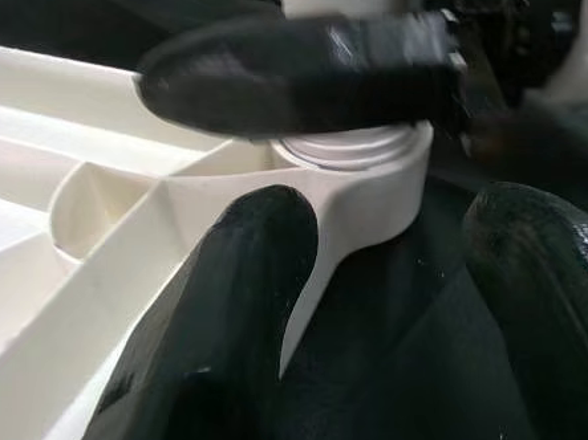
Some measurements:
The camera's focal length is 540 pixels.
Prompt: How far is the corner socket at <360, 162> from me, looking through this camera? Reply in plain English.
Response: Roughly 124 mm.

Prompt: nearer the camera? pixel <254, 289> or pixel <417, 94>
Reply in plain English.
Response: Should be pixel <254, 289>.

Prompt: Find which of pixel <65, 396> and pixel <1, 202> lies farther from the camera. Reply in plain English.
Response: Pixel <1, 202> is farther.

